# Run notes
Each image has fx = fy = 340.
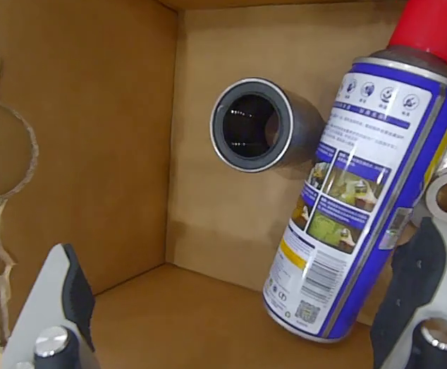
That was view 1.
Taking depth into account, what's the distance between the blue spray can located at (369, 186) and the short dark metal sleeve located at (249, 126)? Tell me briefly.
Close to 0.087 m.
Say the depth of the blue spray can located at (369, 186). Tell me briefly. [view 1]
About 0.167 m from the camera.
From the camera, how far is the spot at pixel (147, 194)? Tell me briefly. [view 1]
Estimated at 0.286 m.
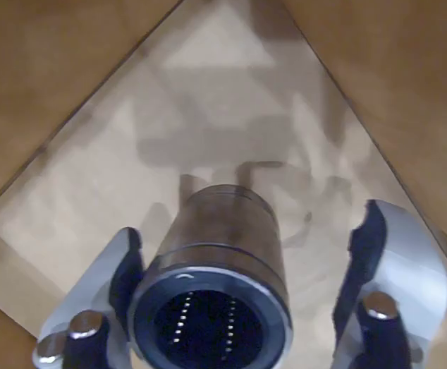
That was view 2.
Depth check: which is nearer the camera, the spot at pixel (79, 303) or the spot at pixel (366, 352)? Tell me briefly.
The spot at pixel (366, 352) is in front.
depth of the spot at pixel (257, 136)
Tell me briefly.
The camera is 0.143 m from the spot at pixel (257, 136).
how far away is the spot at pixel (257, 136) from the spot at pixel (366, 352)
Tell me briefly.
Estimated: 0.095 m.
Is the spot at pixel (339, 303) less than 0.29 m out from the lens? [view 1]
Yes
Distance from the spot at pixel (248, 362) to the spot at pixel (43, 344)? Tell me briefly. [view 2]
Looks like 0.055 m.
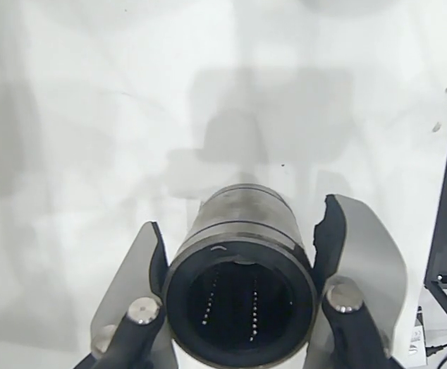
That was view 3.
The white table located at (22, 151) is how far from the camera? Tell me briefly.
I'd estimate 0.171 m.
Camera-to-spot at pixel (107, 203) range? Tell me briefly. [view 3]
Its depth is about 0.173 m.
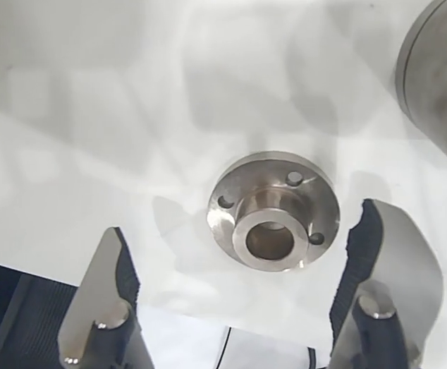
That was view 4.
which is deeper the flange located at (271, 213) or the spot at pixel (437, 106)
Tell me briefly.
The farther one is the flange located at (271, 213).
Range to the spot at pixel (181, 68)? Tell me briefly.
Looks like 0.128 m.
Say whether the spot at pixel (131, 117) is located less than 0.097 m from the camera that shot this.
No
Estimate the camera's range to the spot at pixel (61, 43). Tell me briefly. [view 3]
The depth is 0.154 m.
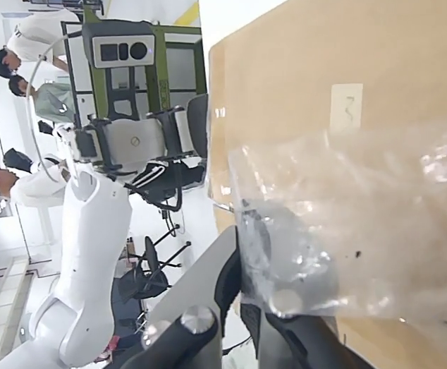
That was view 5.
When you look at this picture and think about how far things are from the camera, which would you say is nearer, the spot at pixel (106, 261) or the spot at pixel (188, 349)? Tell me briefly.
The nearer one is the spot at pixel (188, 349).
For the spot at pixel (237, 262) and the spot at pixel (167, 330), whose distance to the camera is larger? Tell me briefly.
the spot at pixel (237, 262)
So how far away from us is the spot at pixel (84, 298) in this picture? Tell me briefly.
I'd say 0.473 m.
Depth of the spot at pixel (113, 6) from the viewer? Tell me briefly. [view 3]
The depth is 0.147 m.
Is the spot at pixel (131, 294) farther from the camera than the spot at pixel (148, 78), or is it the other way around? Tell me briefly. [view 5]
The spot at pixel (131, 294) is deeper.
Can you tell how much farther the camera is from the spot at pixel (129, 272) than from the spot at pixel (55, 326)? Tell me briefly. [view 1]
0.194 m, approximately.
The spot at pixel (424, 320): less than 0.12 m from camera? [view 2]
Yes
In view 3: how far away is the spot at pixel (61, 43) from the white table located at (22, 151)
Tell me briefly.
0.055 m
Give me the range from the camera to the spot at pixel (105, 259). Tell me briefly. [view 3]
That's 0.184 m.
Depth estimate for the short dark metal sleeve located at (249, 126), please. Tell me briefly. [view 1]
It's roughly 0.222 m from the lens.
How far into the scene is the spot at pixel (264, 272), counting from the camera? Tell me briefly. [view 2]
0.094 m from the camera.
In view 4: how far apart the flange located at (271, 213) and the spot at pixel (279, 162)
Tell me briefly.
Somewhere around 0.021 m.
